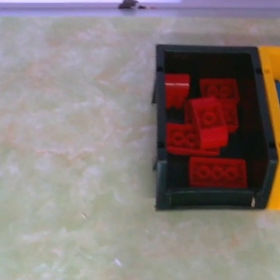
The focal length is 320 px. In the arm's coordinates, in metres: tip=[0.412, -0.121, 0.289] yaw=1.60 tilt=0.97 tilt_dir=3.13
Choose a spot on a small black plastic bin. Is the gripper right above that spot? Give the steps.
Small black plastic bin: pixel (212, 197)
Spot straight below the gripper: (131, 263)
Offset right in the picture ~ 0.084 m
Offset up in the picture ~ 0.063 m
Picture right, in the arm's axes = (cos(yaw), sin(yaw)) = (cos(1.60), sin(1.60)) = (-0.029, 1.000)
Picture up, in the arm's axes = (-sin(yaw), cos(yaw)) = (-1.000, -0.029)
Move = offset right * picture right + offset up * picture up = 0.084 * (-0.029, 1.000) + 0.063 * (-1.000, -0.029) = (-0.065, 0.082) m
New position = tip + move = (0.412, -0.121) + (-0.065, 0.082) = (0.347, -0.039) m
Length of the move = sqrt((-0.065)**2 + 0.082**2) = 0.105 m
Lined up (within 0.02 m)? 0.105 >= 0.02, so no
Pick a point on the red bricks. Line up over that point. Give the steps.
Red bricks: pixel (205, 126)
Spot straight below the gripper: (131, 263)
Offset right in the picture ~ 0.080 m
Offset up in the picture ~ 0.144 m
Picture right, in the arm's axes = (cos(yaw), sin(yaw)) = (cos(1.60), sin(1.60)) = (-0.029, 1.000)
Picture up, in the arm's axes = (-sin(yaw), cos(yaw)) = (-1.000, -0.029)
Move = offset right * picture right + offset up * picture up = 0.080 * (-0.029, 1.000) + 0.144 * (-1.000, -0.029) = (-0.146, 0.076) m
New position = tip + move = (0.412, -0.121) + (-0.146, 0.076) = (0.266, -0.045) m
Length of the move = sqrt((-0.146)**2 + 0.076**2) = 0.165 m
Lined up before the move (within 0.02 m)? 0.165 >= 0.02, so no
